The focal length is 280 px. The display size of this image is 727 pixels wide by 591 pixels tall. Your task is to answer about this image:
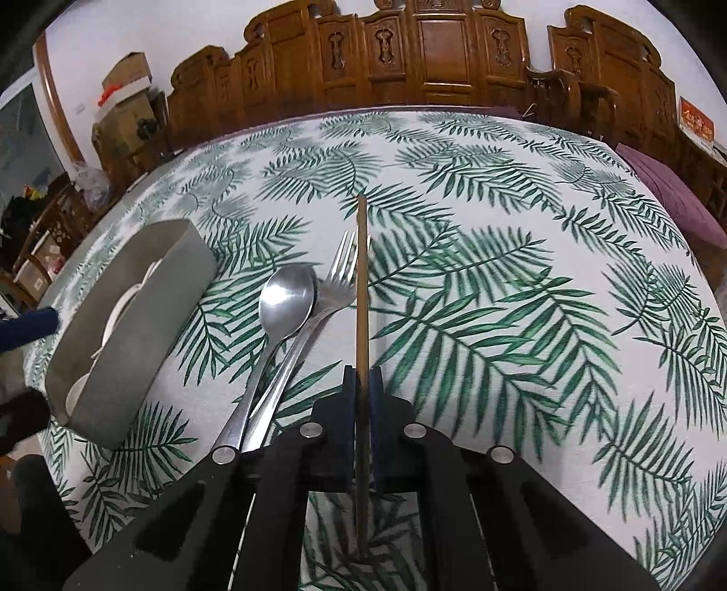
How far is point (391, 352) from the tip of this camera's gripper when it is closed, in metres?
0.034

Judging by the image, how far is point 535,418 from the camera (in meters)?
0.117

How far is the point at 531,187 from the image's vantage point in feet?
0.794

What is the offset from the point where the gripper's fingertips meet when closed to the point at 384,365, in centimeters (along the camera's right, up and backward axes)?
(1.1, 0.4, -2.5)

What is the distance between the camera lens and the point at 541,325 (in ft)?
0.488

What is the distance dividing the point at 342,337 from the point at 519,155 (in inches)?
13.47

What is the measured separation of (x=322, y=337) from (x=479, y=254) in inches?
5.01

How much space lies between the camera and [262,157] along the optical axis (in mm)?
424

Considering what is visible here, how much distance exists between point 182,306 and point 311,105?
1267 millimetres

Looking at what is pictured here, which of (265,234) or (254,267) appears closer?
(254,267)

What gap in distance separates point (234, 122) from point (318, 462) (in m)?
1.708

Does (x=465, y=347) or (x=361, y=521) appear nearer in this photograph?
(x=361, y=521)

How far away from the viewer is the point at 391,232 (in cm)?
22.3

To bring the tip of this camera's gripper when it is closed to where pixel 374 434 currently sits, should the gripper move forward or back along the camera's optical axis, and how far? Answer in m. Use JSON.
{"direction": "back", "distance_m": 0.049}

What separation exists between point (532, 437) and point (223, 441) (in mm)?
170

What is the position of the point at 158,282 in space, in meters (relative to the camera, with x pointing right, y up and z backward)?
(-0.152, 0.018, -0.169)

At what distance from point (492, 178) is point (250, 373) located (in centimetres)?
29.6

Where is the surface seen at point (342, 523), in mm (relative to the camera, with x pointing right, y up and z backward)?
(-9, -103, -104)

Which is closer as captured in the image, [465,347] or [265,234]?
[465,347]

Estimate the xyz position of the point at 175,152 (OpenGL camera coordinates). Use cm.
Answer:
(-125.0, 103.3, -135.1)

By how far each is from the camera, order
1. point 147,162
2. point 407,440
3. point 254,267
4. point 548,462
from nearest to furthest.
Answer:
point 407,440
point 548,462
point 254,267
point 147,162

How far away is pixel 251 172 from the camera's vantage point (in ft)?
1.251

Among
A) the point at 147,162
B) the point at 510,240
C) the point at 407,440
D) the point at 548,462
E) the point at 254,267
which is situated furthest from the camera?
the point at 147,162

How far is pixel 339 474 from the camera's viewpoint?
0.215 ft

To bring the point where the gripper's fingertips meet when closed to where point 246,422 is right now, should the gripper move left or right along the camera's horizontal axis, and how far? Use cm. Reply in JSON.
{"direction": "left", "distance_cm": 6.8}

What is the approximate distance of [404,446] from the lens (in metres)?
0.075

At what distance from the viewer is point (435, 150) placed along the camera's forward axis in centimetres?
32.1
